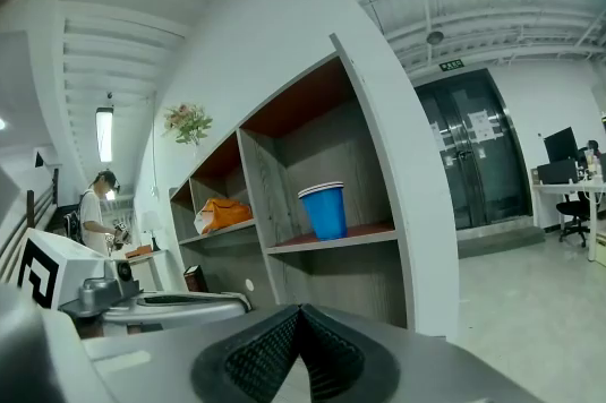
Operator: What's the grasp width for the cup?
(A) 8.4 cm
(B) 5.7 cm
Robot: B
Operator: Give me a length estimate for the cup.
(A) 8.3 cm
(B) 18.3 cm
(C) 1.7 cm
(D) 3.8 cm
Robot: A
Operator: Could you estimate how far the cup is from the camera?
(A) 53.4 cm
(B) 24.9 cm
Robot: B
